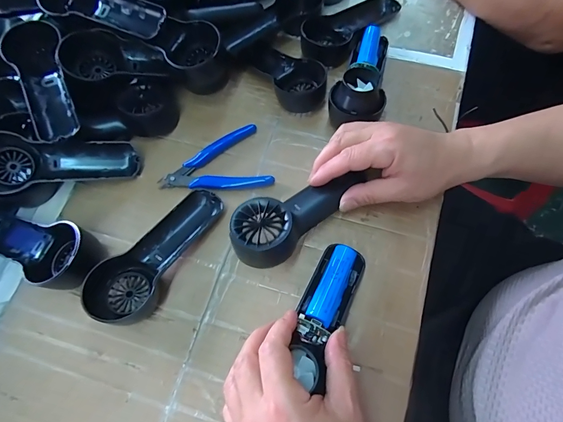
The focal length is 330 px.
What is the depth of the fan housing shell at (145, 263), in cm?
32.7
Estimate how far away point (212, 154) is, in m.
0.36
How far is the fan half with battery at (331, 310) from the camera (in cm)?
28.9
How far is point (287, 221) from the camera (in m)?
0.29
